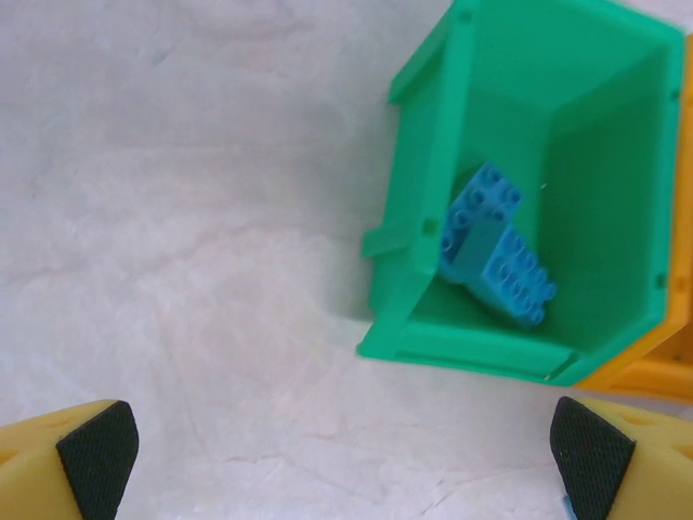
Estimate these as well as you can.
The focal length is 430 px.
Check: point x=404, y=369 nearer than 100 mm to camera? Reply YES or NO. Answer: NO
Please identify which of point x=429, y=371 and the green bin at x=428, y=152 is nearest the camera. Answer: green bin at x=428, y=152
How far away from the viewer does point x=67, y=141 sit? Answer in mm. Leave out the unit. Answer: 203
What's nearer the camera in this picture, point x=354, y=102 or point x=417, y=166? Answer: point x=417, y=166
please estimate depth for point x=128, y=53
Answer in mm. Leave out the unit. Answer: 213
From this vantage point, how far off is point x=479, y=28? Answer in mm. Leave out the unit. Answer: 208
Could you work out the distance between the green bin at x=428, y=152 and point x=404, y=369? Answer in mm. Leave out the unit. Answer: 124
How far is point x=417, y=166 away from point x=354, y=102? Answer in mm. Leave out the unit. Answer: 69
